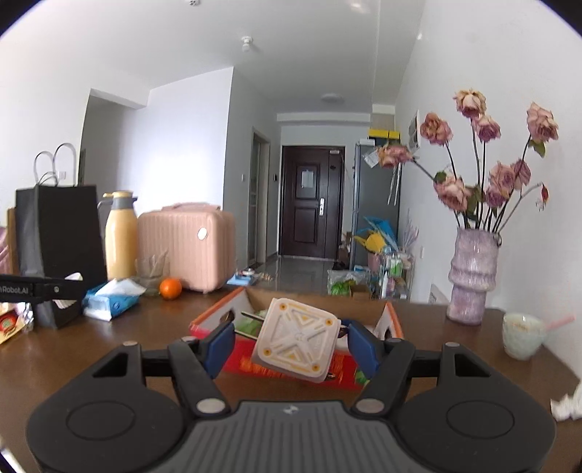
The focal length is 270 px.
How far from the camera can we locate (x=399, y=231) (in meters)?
2.87

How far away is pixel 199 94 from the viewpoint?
8.886ft

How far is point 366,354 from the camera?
0.10 meters

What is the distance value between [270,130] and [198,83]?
5.572 feet

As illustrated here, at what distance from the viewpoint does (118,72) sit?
2.18 metres

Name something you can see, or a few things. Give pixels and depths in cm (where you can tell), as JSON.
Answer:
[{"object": "straw", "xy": [560, 322]}, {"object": "orange-edged cardboard box", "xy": [218, 317]}, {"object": "square white container", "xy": [297, 340], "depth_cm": 12.9}]

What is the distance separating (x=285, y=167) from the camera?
4.89 metres

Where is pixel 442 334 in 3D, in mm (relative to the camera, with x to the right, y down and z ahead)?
(337, 163, 528)

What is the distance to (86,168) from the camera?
3.31 metres

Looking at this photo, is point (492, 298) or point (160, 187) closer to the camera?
point (492, 298)

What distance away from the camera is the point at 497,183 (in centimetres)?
42.5

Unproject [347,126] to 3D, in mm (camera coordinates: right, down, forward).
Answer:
(1006, -2501, 4433)

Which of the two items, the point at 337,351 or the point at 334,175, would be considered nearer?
the point at 337,351

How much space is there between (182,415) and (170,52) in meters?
3.30

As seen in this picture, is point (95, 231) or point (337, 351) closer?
point (337, 351)

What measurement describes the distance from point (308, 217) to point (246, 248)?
1.63 meters

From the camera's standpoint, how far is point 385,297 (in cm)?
214.7

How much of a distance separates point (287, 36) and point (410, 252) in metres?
2.38
